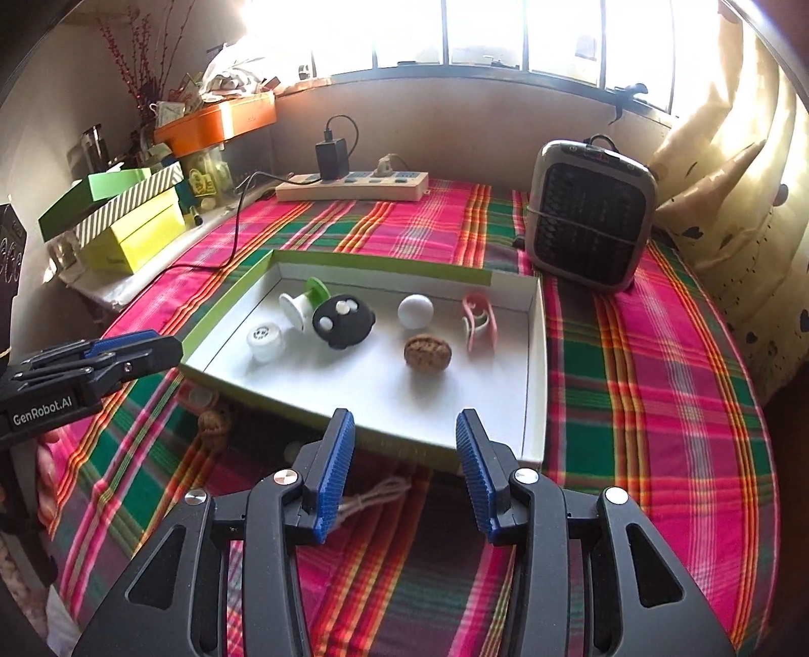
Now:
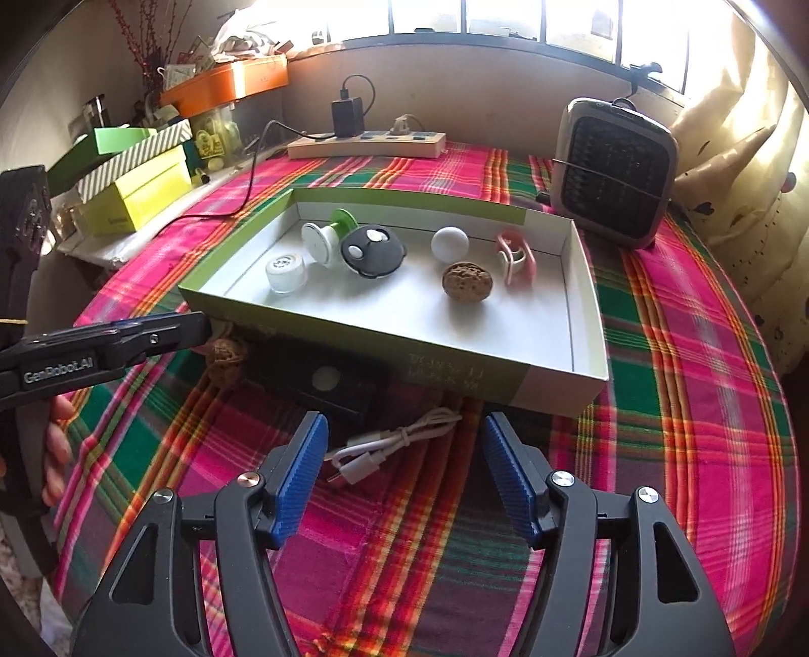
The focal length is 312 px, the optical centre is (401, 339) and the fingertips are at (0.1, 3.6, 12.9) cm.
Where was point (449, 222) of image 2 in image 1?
[418, 286]
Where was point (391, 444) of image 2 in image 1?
[348, 508]
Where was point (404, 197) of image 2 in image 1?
[376, 261]
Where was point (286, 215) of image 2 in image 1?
[268, 276]
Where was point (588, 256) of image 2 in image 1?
[558, 310]
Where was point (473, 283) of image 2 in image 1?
[430, 359]
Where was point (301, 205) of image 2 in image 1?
[281, 265]
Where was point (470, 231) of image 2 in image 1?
[439, 292]
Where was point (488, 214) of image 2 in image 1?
[455, 276]
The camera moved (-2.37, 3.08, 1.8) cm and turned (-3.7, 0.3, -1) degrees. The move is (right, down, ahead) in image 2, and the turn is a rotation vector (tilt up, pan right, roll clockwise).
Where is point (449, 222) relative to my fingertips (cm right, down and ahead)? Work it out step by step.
Same point in image 1: (418, 286)
Lens distortion: too large to triangulate
Estimated depth ≈ 22.8 cm
Right of the camera ≈ 3.7 cm
Down from the camera ≈ -9.1 cm
Offset = (right, down, depth) - fingertips = (3.7, -9.1, 22.8) - (0.1, 3.6, 12.9) = (3.6, -12.7, 9.9) cm
Between the fingers? no
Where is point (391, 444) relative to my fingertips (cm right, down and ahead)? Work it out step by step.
Same point in image 1: (348, 508)
Lens distortion: too large to triangulate
Estimated depth ≈ 12.0 cm
Right of the camera ≈ -0.4 cm
Down from the camera ≈ 4.2 cm
Offset = (right, down, depth) - fingertips = (-0.4, 4.2, 12.0) - (0.1, 3.6, 12.9) = (-0.5, 0.6, -0.9) cm
Between the fingers? yes
